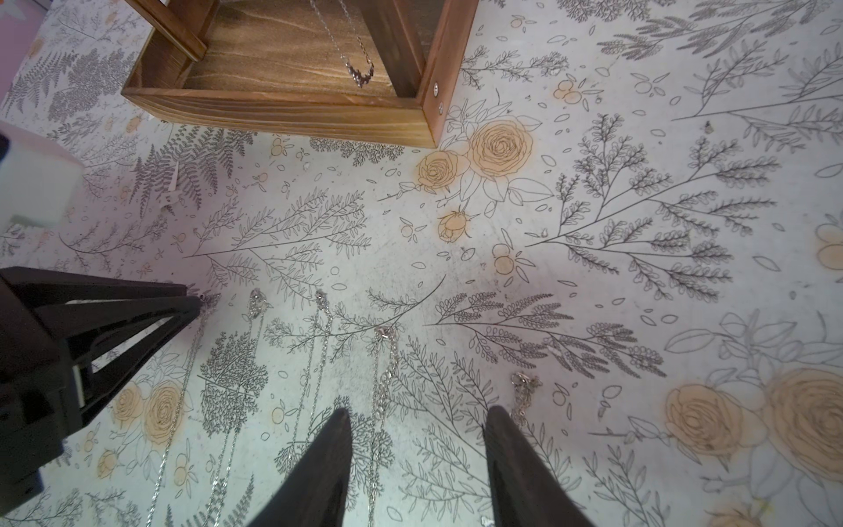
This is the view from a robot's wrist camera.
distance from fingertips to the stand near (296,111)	0.194 m.
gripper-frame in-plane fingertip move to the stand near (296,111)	Left: 0.082 m, up: 0.083 m.
